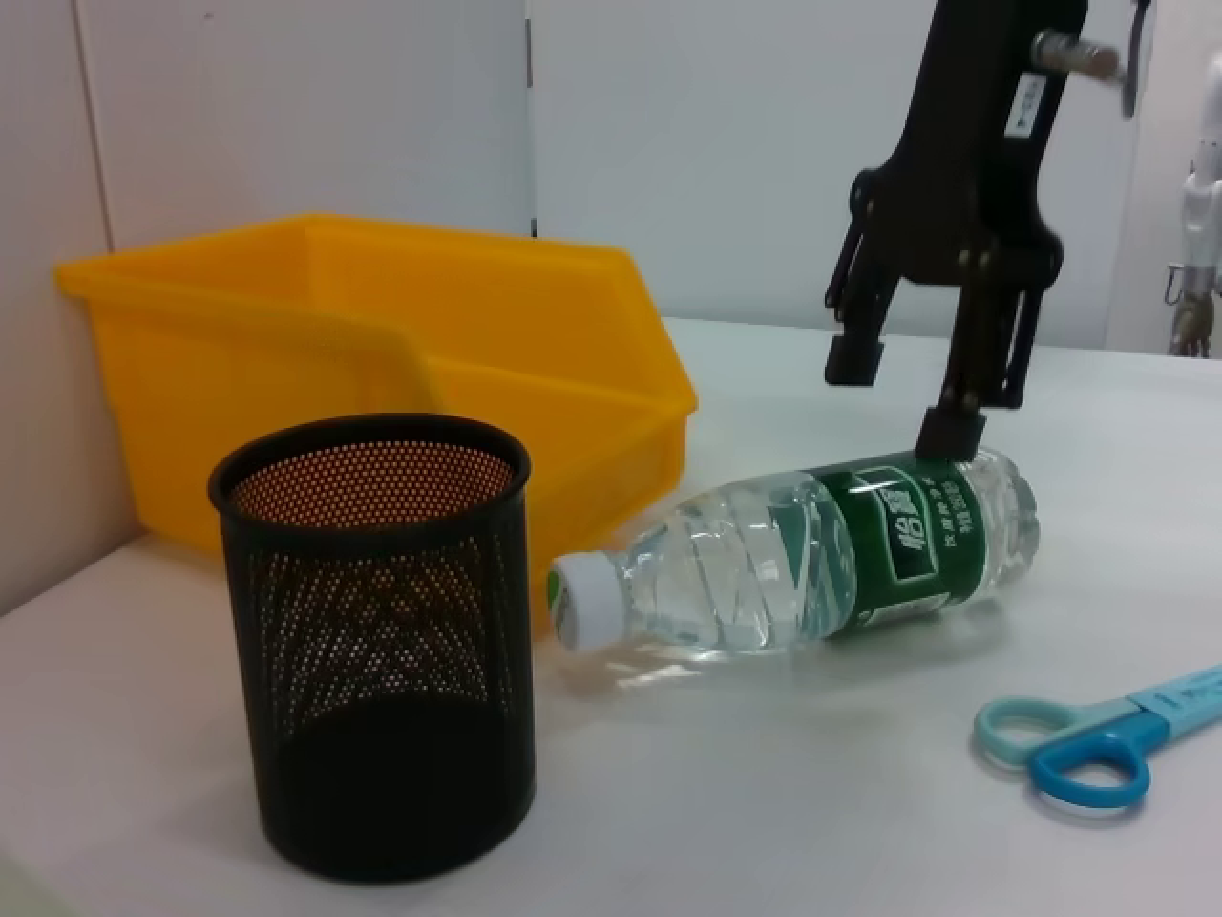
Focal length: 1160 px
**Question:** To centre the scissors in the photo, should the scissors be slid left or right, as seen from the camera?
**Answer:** left

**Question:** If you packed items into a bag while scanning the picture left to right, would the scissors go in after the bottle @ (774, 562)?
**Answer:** yes

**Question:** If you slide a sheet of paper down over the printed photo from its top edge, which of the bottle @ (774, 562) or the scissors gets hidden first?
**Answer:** the bottle

